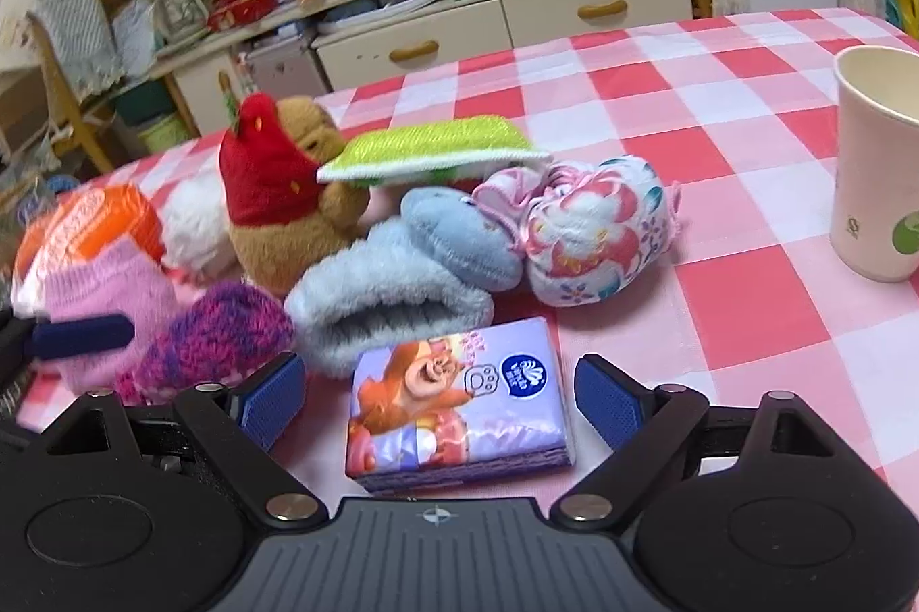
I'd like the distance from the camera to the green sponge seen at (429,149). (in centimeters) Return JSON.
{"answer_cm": 19.2}
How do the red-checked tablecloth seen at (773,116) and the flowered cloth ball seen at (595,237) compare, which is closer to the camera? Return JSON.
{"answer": "flowered cloth ball"}
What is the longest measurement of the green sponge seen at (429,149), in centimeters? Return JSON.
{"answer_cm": 8.3}
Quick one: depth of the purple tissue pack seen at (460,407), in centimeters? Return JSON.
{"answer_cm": 14.0}
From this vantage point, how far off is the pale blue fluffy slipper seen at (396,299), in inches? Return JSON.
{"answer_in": 6.8}
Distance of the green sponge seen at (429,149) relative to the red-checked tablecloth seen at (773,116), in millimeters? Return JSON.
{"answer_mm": 205}
